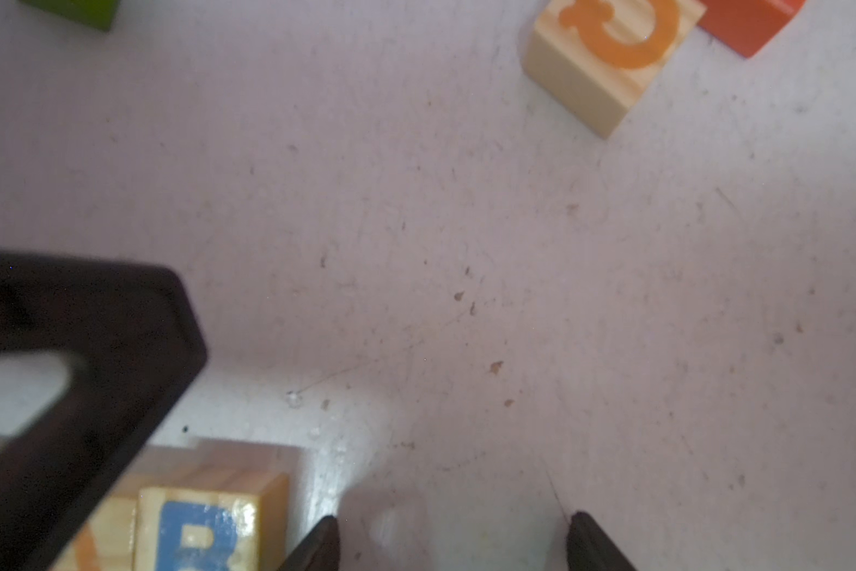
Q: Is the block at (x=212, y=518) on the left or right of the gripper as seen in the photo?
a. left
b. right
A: a
